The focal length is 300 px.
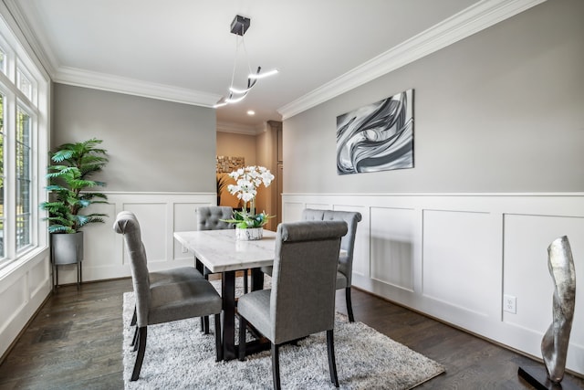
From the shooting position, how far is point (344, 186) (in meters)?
3.71

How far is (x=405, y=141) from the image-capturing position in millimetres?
2898

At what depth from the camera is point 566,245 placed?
159cm

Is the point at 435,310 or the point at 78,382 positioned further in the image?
the point at 435,310

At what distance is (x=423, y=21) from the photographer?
8.02 feet

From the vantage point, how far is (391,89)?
10.1 feet

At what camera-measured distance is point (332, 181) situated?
392cm

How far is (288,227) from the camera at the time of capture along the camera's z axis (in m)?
1.43

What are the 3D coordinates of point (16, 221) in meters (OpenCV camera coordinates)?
(-2.30, 0.22, 2.51)

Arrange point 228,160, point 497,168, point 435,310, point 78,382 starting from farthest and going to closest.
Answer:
1. point 228,160
2. point 435,310
3. point 497,168
4. point 78,382

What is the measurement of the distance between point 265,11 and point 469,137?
1892 mm

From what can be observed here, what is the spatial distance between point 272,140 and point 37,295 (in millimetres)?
4371

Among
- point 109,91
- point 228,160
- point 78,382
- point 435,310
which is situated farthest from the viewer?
point 228,160

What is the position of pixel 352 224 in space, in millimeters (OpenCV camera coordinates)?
(503, 242, 2490)

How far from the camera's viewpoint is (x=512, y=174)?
2.14 meters

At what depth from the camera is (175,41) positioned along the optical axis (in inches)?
109

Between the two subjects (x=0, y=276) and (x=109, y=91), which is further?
(x=109, y=91)

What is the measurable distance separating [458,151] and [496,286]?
1.08 metres

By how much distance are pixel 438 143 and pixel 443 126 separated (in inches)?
5.9

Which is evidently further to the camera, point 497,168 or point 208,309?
point 497,168

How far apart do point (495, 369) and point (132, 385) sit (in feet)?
7.13

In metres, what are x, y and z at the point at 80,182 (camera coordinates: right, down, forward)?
(-2.26, -0.14, 3.22)

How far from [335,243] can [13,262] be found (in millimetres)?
2531
